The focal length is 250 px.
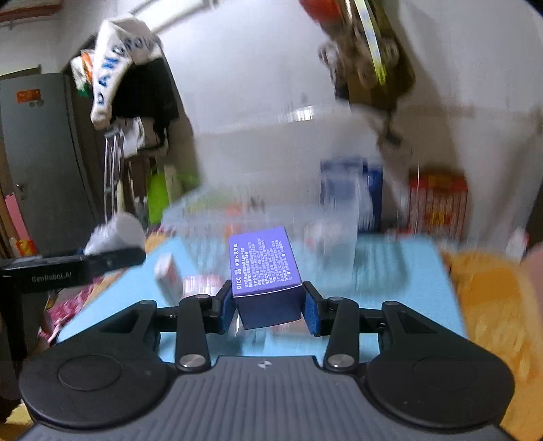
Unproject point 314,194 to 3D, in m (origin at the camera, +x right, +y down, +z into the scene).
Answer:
(0.081, -0.058, 0.451)

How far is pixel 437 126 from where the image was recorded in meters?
0.795

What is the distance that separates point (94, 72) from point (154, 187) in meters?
0.691

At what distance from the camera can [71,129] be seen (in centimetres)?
180.2

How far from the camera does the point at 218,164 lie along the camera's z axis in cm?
127.1

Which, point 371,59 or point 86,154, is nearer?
point 371,59

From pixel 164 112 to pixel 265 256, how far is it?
1.245 m

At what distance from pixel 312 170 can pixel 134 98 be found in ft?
2.998

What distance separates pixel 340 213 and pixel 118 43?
1257 millimetres

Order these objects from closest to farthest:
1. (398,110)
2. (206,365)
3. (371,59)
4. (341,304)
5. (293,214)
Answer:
(206,365) < (341,304) < (293,214) < (371,59) < (398,110)

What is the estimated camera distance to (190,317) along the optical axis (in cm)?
8.1

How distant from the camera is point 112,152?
147.8 cm

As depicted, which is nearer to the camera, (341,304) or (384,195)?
(341,304)

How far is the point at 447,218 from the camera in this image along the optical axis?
0.881 meters

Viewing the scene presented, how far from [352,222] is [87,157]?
2.576 meters

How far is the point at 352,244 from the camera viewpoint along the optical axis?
30.7 centimetres

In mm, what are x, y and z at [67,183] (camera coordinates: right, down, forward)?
(-1936, -419, 1838)

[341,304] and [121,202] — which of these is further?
[121,202]

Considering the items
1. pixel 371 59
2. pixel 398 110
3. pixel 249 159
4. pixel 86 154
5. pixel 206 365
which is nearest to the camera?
pixel 206 365

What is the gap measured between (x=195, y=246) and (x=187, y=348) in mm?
312

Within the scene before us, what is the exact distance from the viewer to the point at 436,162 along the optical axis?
856 millimetres

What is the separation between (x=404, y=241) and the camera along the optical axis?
412 mm

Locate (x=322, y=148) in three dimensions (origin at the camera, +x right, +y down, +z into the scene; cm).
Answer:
(23.2, -33.6, 104.0)
